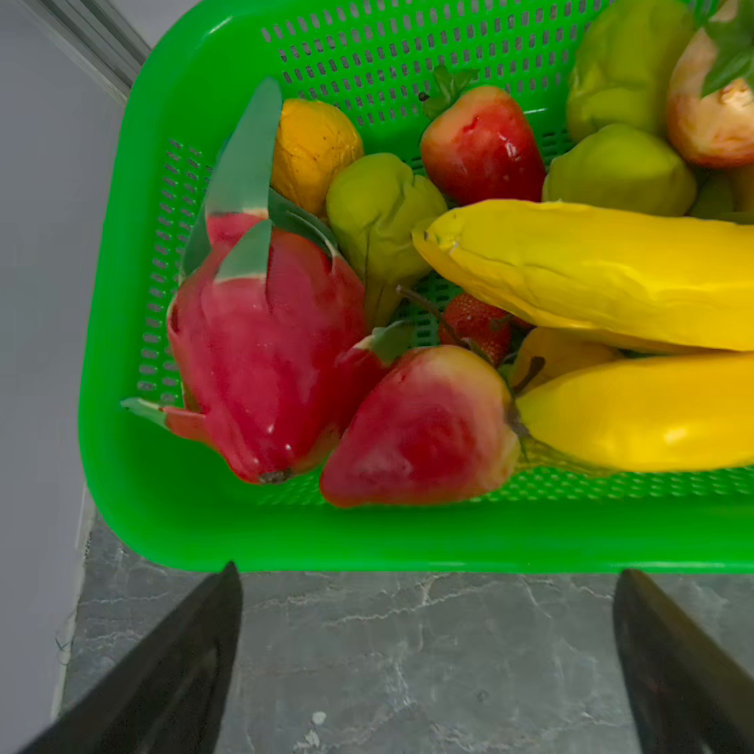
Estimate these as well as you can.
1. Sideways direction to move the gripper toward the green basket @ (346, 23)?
left
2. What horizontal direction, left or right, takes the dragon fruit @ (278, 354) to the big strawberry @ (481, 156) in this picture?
right
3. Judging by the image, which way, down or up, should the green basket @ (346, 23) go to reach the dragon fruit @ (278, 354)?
down
